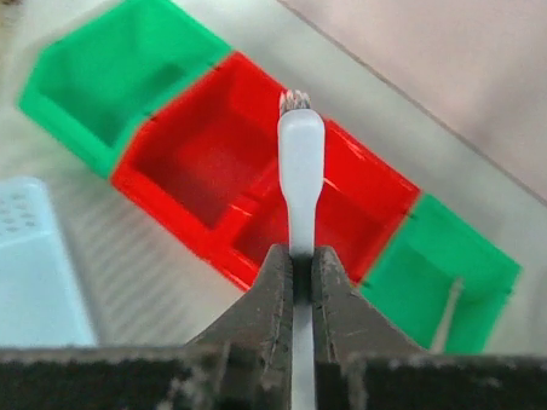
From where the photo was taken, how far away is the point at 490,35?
0.556m

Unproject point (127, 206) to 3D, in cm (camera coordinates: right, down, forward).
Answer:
(-14.3, 0.1, 52.3)

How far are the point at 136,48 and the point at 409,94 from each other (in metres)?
0.347

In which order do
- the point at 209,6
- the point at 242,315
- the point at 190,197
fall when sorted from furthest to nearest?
the point at 209,6, the point at 190,197, the point at 242,315

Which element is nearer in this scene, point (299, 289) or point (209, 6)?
point (299, 289)

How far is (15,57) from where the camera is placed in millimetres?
574

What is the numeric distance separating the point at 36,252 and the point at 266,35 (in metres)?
0.381

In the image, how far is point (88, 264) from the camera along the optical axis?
1.605ft

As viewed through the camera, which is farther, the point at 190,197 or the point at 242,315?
the point at 190,197

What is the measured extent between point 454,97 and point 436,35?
0.084 m

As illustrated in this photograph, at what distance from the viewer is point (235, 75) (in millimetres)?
549

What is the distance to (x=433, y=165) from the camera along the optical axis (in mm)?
632

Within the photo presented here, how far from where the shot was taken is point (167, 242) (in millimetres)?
514

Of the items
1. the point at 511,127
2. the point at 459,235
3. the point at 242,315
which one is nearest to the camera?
the point at 242,315

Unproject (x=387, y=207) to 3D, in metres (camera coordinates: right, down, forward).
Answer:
(0.120, 0.002, 0.539)

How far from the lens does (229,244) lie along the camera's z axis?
468mm

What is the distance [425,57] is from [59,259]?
468 mm

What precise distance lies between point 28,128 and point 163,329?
9.83 inches

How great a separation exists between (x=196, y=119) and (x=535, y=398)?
0.536 metres

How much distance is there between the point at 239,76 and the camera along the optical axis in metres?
0.549

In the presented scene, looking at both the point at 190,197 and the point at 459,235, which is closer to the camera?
the point at 459,235

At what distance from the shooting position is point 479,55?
580 mm

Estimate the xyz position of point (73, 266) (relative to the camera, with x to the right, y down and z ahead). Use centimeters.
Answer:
(-18.1, 5.6, 48.5)
